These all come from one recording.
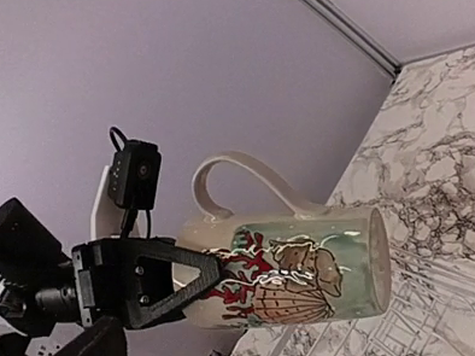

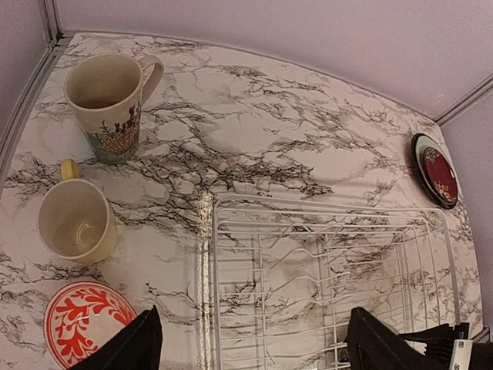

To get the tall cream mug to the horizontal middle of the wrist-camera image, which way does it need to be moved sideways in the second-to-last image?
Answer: left
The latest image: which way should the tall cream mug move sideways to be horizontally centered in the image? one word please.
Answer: right
